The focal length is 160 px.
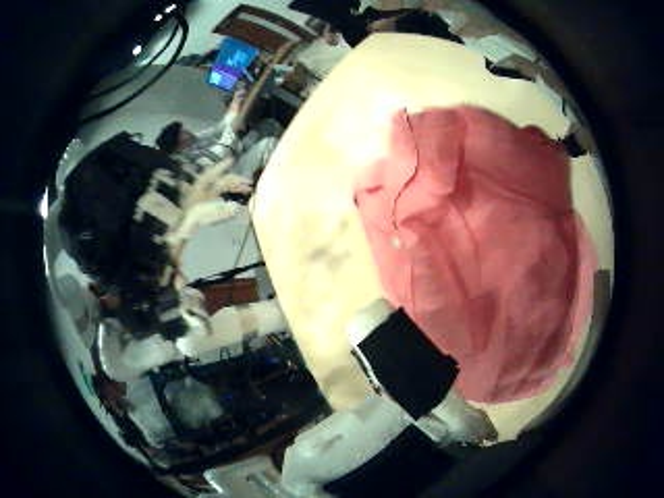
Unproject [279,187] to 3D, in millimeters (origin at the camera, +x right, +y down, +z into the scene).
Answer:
(-135, -163, 420)

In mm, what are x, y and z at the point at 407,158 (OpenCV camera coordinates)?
(67, -71, 109)

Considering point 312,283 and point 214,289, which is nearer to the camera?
point 312,283

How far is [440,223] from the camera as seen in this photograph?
110mm

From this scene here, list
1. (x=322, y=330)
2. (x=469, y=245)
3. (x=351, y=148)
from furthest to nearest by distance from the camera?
(x=322, y=330), (x=351, y=148), (x=469, y=245)

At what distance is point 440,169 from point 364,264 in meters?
0.174

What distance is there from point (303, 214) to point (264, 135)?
1.264 meters

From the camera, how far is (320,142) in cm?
31.0

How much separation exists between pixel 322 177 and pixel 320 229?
10.7cm

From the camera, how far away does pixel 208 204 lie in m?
0.091

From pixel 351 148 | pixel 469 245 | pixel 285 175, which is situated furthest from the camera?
pixel 285 175

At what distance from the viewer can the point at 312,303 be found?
0.316 metres

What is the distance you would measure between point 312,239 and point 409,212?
23.1cm

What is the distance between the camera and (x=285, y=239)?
388mm

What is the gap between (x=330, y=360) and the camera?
0.909 ft

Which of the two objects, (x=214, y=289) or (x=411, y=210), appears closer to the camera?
(x=411, y=210)

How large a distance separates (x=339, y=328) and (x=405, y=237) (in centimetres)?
22.5

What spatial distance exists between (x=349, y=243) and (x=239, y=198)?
129.4cm

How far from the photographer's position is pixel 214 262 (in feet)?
4.907

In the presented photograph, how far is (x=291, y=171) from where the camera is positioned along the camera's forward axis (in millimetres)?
381

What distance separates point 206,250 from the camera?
1482 millimetres

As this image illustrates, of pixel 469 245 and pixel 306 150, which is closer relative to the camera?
pixel 469 245

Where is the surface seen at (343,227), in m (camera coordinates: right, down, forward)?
(0.029, -0.030, 0.265)
